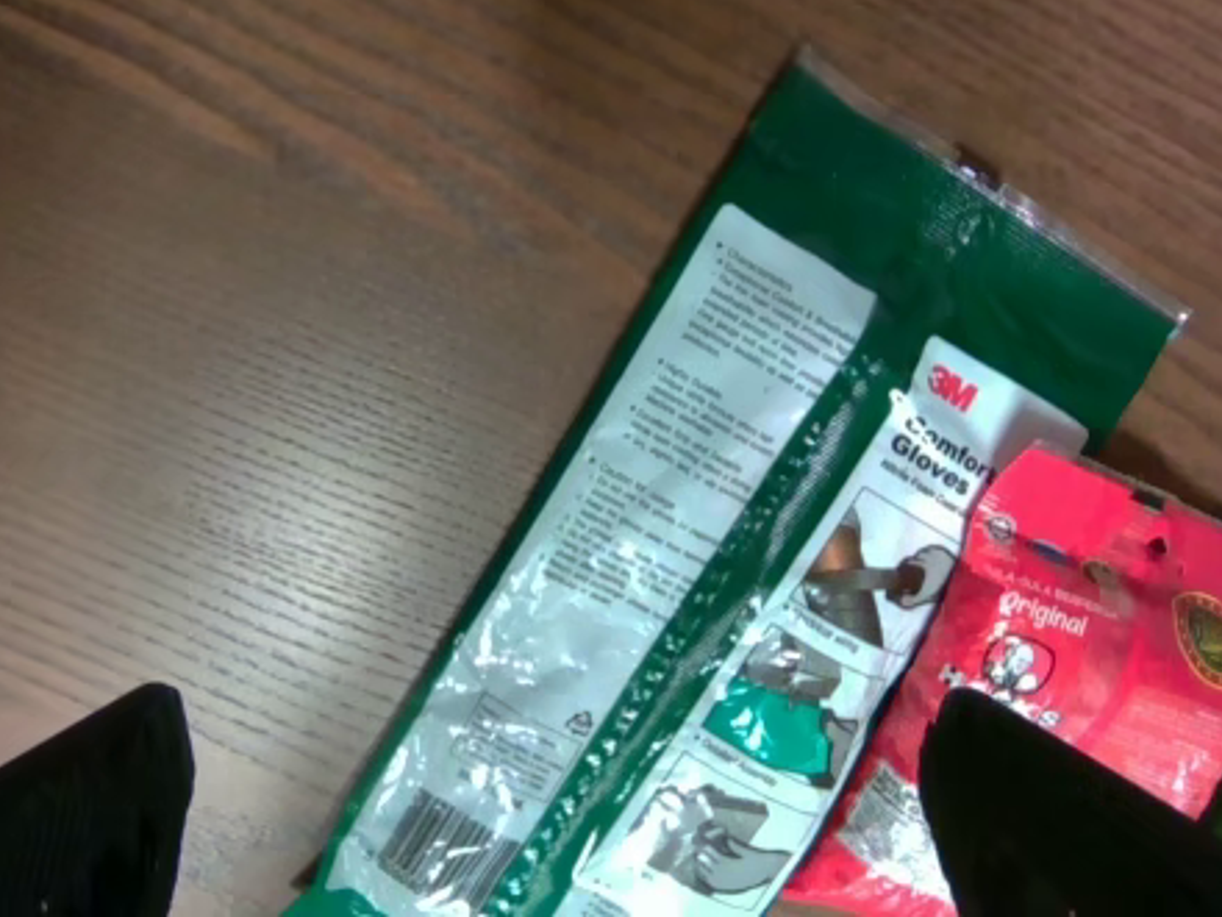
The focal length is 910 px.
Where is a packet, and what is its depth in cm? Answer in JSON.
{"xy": [881, 332], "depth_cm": 25.1}
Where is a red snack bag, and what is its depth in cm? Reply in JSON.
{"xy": [1120, 621], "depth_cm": 24.9}
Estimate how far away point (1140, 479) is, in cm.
27.3
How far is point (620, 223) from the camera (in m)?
0.252
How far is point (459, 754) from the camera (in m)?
0.274
